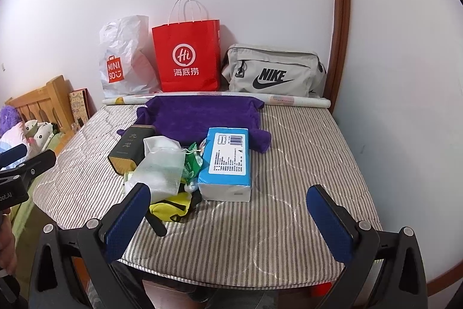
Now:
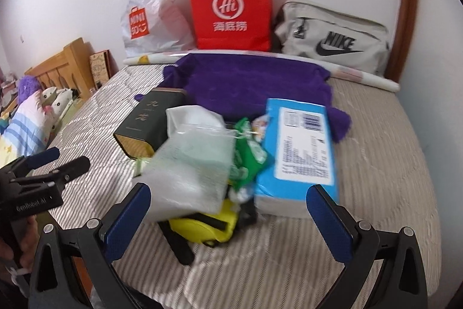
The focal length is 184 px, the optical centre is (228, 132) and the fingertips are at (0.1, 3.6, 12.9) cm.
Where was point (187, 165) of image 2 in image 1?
[157, 171]
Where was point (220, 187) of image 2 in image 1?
[178, 182]
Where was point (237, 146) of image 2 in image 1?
[187, 158]
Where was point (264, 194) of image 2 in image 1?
[202, 182]
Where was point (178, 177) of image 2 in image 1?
[153, 178]
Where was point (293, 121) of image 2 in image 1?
[222, 141]
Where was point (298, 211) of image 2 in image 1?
[228, 194]
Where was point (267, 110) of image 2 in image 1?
[207, 136]
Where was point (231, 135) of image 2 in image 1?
[183, 152]
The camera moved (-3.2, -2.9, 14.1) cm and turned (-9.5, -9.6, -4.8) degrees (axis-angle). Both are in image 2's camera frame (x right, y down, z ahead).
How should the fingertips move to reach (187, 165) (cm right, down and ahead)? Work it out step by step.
Match in image 1: (157, 171)
Lens distortion: small
Without the rotation = (157, 171) rotated by (9.5, 9.6, 4.8) degrees = (190, 134)
Disparity in y = 134 − 165 = -31 px
Pixels from centre = 134 − 132 = 2 px
Depth = (focal length × move down − pixels from centre × move ahead) / disparity = (184 × (-2.9) − 2 × 14.1) / (-31) = (-533.6 − 28.2) / (-31) = -561.8 / (-31) = 18.1 cm
Right of the camera ≈ -4.2 cm
Down from the camera ≈ 3.3 cm
From the fingertips = (right, down, depth) − fingertips = (-4.2, 3.3, 18.1) − (0.1, 3.6, 12.9) = (-4.3, -0.3, 5.2) cm
Between the fingers? no
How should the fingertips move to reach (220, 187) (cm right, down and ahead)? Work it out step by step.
Match in image 1: (178, 182)
Lens distortion: small
Without the rotation = (178, 182) rotated by (9.5, 9.6, 4.8) degrees = (208, 146)
Disparity in y = 146 − 187 = -41 px
Pixels from centre = 146 − 132 = 14 px
Depth = (focal length × move down − pixels from centre × move ahead) / disparity = (184 × (-2.9) − 14 × 14.1) / (-41) = (-533.6 − 197.4) / (-41) = -731 / (-41) = 17.8 cm
Right of the camera ≈ -0.8 cm
Down from the camera ≈ 5.5 cm
From the fingertips = (right, down, depth) − fingertips = (-0.8, 5.5, 17.8) − (0.1, 3.6, 12.9) = (-0.9, 1.9, 4.9) cm
Between the fingers? no
